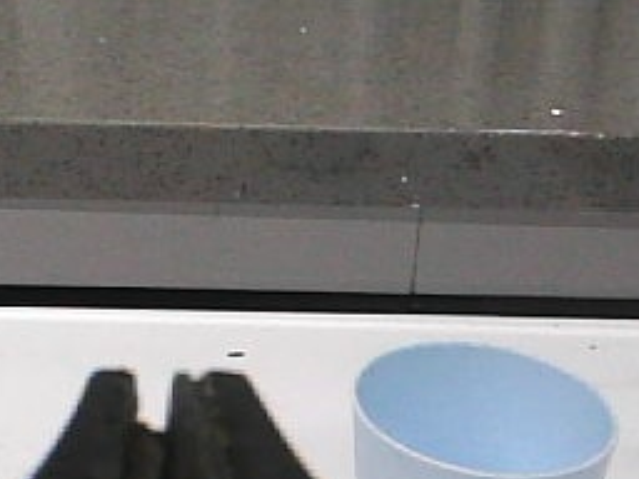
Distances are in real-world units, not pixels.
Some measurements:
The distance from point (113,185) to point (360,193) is 117 mm.
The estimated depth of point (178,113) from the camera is 578 mm.
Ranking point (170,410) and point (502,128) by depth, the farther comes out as point (502,128).
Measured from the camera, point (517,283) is 619 mm away.
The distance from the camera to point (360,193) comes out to 585 mm.
